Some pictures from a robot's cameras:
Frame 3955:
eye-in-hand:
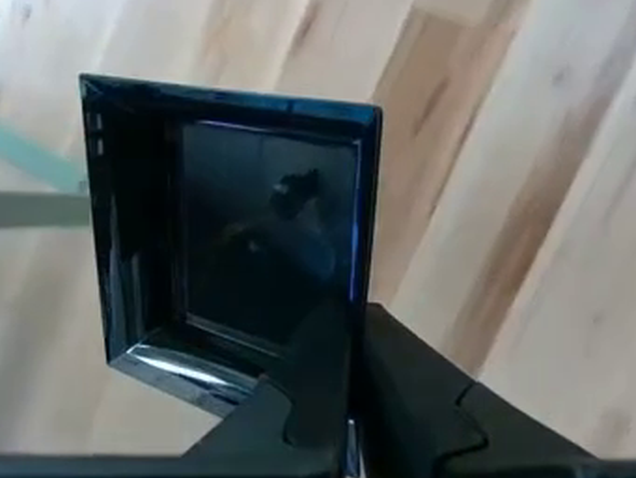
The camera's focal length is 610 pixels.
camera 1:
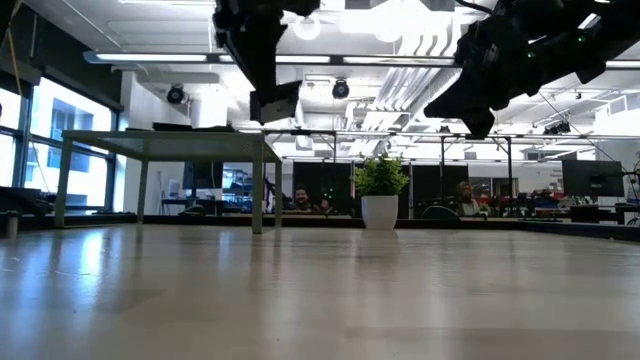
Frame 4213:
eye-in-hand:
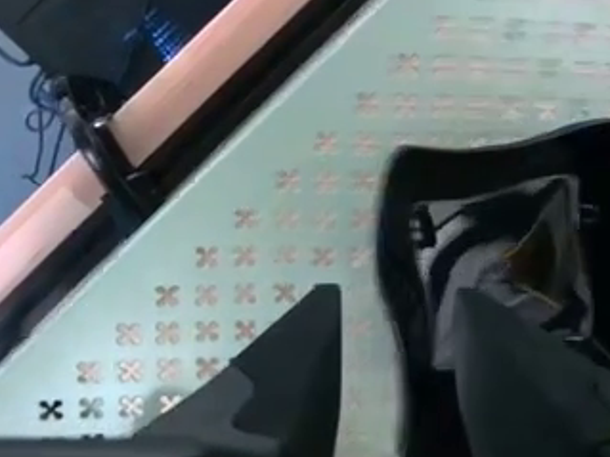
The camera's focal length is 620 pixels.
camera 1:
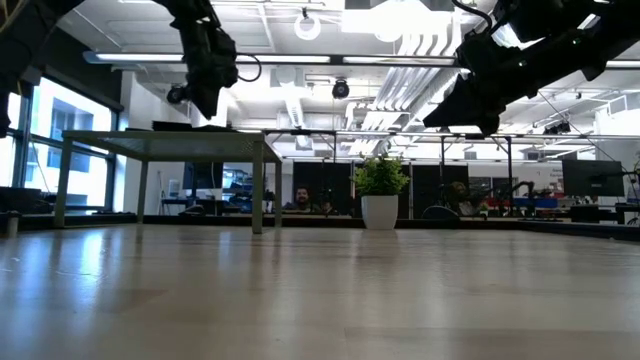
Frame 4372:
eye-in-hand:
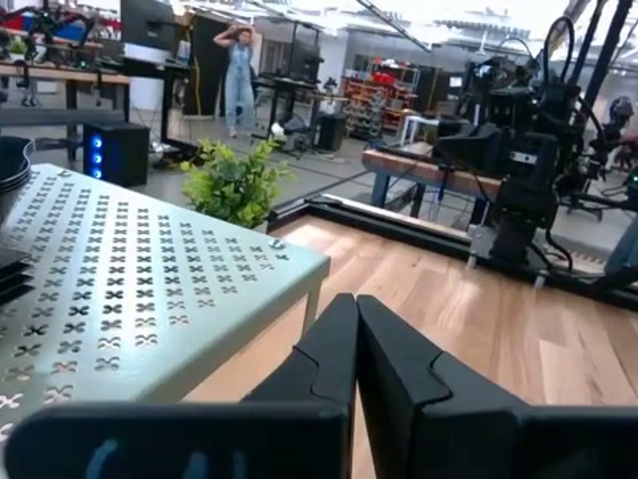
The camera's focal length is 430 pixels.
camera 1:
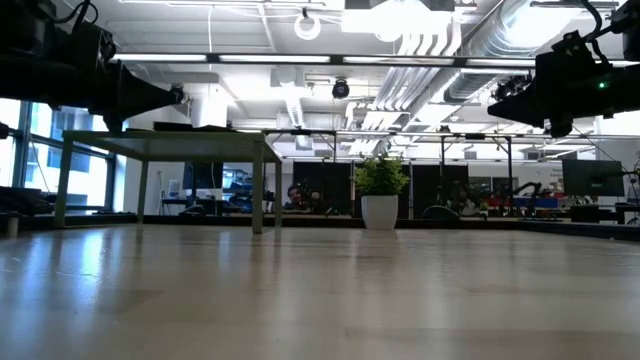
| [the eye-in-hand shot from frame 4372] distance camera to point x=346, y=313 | 92 mm |
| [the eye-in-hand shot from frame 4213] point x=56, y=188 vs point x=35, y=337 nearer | Point x=35, y=337 |
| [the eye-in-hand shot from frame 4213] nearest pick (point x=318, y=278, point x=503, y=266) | Point x=503, y=266 |
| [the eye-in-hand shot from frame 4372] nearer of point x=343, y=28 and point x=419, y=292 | Point x=419, y=292 |
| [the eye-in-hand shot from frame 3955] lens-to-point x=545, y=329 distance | 241 mm |
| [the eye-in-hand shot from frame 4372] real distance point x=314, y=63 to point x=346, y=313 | 4811 mm |
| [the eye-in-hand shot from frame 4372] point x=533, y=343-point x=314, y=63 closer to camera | Point x=533, y=343 |
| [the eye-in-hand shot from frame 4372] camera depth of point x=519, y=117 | 545 mm |
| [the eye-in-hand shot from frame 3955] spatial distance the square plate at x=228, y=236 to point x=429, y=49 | 162 mm |
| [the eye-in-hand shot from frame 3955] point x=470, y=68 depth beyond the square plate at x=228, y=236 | 122 mm |
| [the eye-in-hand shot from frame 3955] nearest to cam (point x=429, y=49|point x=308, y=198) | Point x=308, y=198 |
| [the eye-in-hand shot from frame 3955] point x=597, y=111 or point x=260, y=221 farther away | Point x=597, y=111 |
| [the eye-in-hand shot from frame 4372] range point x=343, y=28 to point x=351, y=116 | 884 mm |
